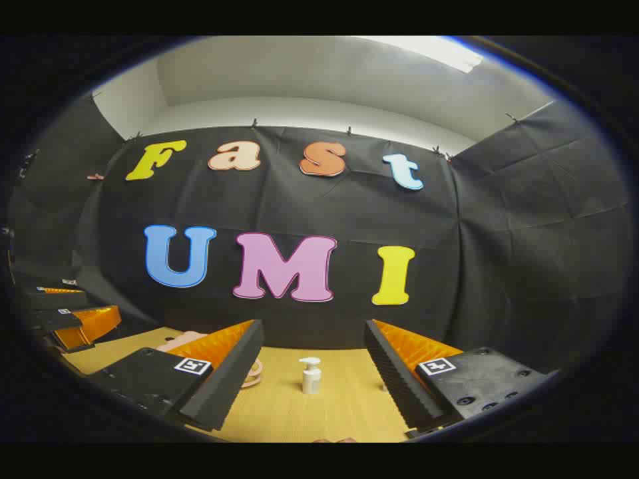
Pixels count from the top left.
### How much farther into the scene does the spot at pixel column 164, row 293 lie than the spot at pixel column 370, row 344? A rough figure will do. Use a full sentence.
Subtracting the depth of the spot at pixel column 370, row 344 from that of the spot at pixel column 164, row 293 gives 52 centimeters.

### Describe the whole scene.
A fisheye view looks across a light wooden table, with black and orange gripper fingers reaching in from the bottom and a white pump bottle between them. Behind the table hangs a black cloth with large colourful letters on it, and a pale wall and ceiling show above.

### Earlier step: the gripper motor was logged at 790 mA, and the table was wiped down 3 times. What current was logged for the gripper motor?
790 mA

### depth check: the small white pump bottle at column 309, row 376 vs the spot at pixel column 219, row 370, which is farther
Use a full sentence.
Of the small white pump bottle at column 309, row 376 and the spot at pixel column 219, row 370, the more distant from the viewpoint is the small white pump bottle at column 309, row 376.

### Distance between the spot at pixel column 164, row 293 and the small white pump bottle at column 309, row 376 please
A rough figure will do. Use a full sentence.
The spot at pixel column 164, row 293 and the small white pump bottle at column 309, row 376 are 71 centimeters apart.

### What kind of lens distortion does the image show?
Fisheye distortion, with dark rounded edges

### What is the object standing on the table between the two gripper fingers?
A small white pump bottle

